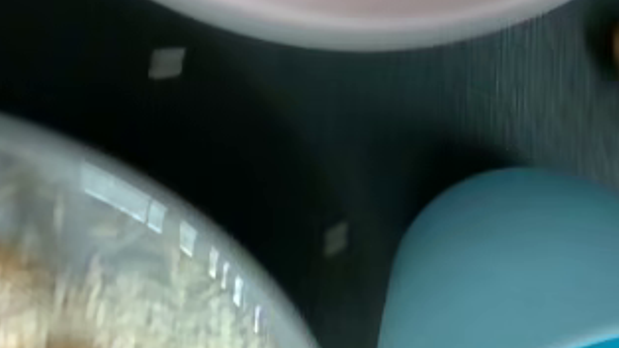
Judging by eye, the spot at pixel (x=479, y=70) is six inches from the camera.
Judging by eye, the spot at pixel (x=529, y=216) is five inches from the camera.
Judging by eye, the spot at pixel (x=115, y=14) is six inches from the camera.
Judging by eye, the spot at pixel (x=206, y=269) is six inches from the camera.
